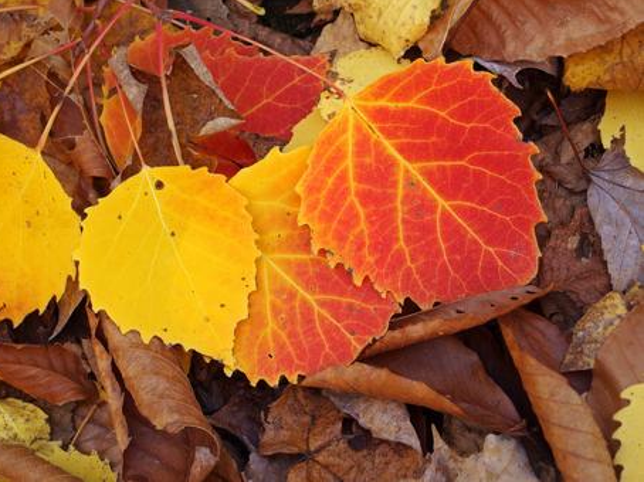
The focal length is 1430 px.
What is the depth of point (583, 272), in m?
0.43
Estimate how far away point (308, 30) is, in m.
0.47
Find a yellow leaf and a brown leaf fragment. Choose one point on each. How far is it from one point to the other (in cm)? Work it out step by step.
Yellow leaf: pixel (172, 258), depth ≈ 40.5 cm
Brown leaf fragment: pixel (427, 382), depth ≈ 40.9 cm
Gap across the image ≈ 8.1 cm
Depth gap = 40.9 − 40.5 = 0.4 cm
Straight-line distance = √(gap across the image² + depth gap²) = √(8.1² + 0.4²) = 8.1 cm
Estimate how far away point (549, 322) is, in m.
0.42
